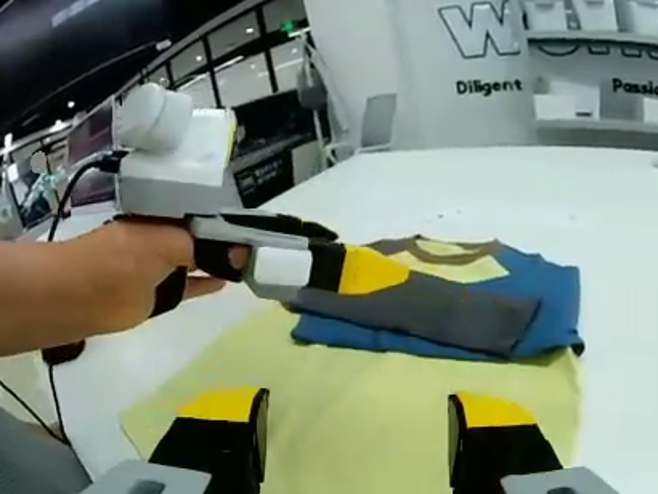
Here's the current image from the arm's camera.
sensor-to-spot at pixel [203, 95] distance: 428.4 cm
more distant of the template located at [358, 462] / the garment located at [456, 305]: The garment
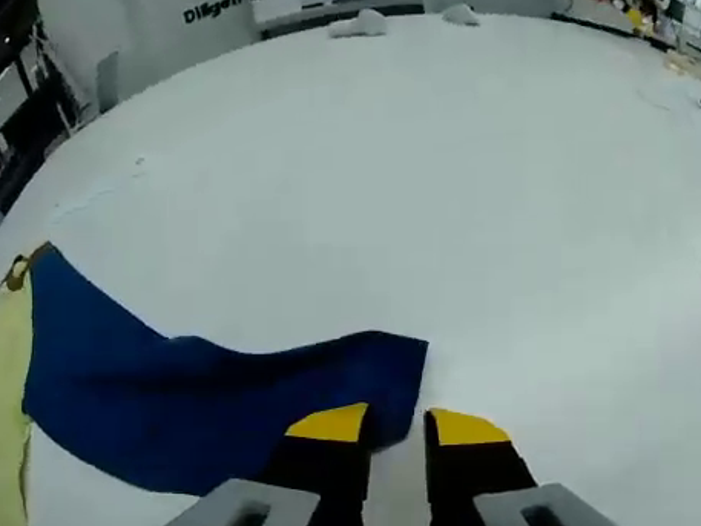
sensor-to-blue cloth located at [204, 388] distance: 14.5 cm
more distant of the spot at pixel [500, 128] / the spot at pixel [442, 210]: The spot at pixel [500, 128]
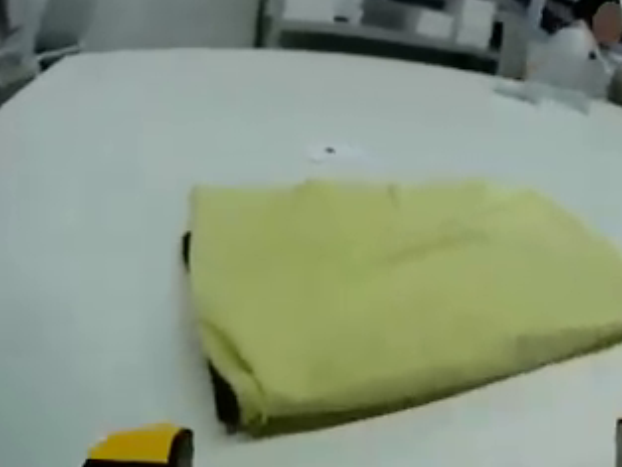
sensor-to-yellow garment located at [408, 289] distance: 25.6 cm
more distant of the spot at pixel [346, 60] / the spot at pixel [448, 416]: The spot at pixel [346, 60]
